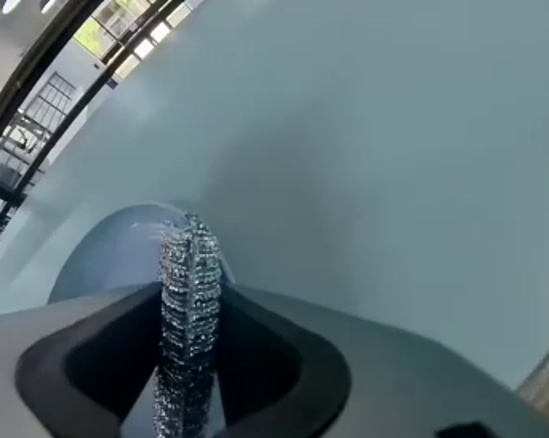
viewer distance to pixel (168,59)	40.3 centimetres.
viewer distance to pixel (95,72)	424.1 centimetres.
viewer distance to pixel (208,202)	21.6 centimetres.
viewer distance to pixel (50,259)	31.5 centimetres.
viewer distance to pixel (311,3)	26.5 centimetres.
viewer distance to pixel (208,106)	27.5 centimetres.
